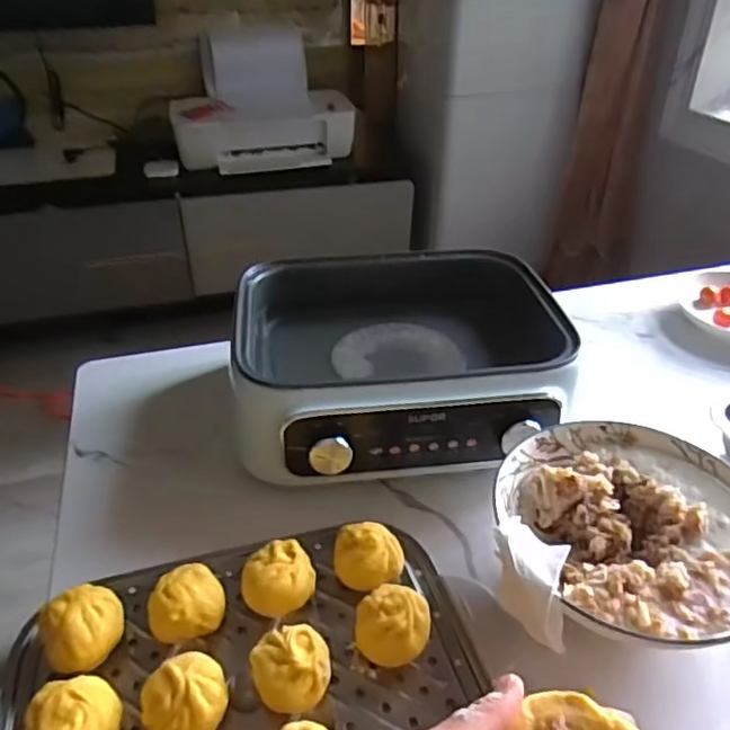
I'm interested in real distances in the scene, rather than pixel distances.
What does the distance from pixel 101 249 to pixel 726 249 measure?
1.370 m

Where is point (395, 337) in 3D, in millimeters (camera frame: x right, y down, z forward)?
(34, -30, 705)

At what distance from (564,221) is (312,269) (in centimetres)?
106.5

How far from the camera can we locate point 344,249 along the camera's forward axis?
160.1cm

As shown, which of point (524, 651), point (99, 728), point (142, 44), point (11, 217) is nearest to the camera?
point (99, 728)

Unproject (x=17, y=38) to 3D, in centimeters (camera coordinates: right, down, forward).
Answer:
(-76.9, -72.2, 143.5)

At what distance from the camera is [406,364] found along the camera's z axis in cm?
66.7

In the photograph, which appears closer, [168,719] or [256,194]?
[168,719]

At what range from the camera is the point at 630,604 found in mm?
423

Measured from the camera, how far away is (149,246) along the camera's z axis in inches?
62.18

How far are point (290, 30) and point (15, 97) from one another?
0.661 meters

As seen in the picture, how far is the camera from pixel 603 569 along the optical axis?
17.67 inches

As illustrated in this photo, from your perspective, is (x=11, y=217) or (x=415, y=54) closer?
(x=11, y=217)

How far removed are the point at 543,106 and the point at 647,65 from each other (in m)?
0.225

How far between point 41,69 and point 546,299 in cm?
138.2

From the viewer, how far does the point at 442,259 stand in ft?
2.351

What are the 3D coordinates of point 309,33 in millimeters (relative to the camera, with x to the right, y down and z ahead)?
(-139, -828, 1618)

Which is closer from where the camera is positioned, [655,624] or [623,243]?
[655,624]

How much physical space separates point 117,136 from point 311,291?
113.9 centimetres

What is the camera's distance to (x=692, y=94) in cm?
133.2

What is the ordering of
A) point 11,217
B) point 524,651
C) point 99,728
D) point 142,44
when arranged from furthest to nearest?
point 142,44 → point 11,217 → point 524,651 → point 99,728

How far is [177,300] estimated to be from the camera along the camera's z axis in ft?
5.470

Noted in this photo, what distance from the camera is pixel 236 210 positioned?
1.518 meters
